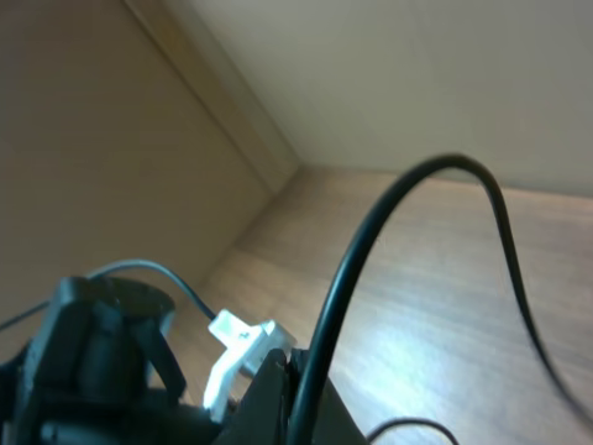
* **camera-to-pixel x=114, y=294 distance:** 23.6 centimeters
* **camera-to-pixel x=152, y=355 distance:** 24.2 centimeters
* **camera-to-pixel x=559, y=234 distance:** 53.4 centimeters
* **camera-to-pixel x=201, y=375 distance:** 72.3 centimeters
